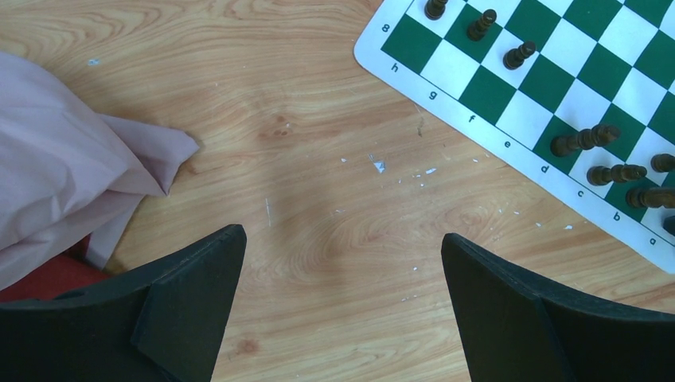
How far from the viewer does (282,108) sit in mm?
270

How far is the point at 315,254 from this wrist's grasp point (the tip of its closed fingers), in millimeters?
125

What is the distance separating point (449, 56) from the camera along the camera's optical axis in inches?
10.99

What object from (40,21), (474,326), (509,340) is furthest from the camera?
(40,21)

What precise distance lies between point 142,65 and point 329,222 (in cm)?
19.0

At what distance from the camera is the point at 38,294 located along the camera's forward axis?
8.67 inches

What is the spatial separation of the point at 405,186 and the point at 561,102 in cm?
15.1

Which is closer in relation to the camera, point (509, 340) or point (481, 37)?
point (509, 340)

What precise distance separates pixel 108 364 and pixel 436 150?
0.25 metres

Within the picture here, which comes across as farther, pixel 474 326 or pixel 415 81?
pixel 415 81

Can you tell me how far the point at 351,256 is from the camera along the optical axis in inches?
10.66

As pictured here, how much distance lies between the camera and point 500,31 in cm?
28.2

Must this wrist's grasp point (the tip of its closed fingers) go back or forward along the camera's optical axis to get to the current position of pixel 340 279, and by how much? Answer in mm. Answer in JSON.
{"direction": "forward", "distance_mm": 120}

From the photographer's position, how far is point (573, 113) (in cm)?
28.5

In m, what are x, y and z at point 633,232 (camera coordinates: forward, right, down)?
(0.286, 0.245, 0.033)

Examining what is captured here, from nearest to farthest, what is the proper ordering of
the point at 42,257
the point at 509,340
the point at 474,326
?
the point at 509,340 < the point at 474,326 < the point at 42,257

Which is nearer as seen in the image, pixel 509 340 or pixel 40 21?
pixel 509 340

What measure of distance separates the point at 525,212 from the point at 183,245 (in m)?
0.28

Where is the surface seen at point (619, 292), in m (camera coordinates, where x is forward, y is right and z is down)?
(0.285, 0.232, 0.083)

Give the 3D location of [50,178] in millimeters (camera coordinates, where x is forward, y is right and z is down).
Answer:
(163, -141, -7)

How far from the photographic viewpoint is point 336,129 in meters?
0.27

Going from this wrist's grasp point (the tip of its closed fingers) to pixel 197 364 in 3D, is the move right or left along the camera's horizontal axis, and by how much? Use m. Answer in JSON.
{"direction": "left", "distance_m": 0.044}

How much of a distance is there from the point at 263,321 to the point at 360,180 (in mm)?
133

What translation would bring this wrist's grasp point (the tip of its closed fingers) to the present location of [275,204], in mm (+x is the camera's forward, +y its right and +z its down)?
(119, -52, -10)

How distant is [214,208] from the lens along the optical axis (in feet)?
0.87

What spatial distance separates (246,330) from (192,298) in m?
0.18

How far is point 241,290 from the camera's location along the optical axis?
26.4cm
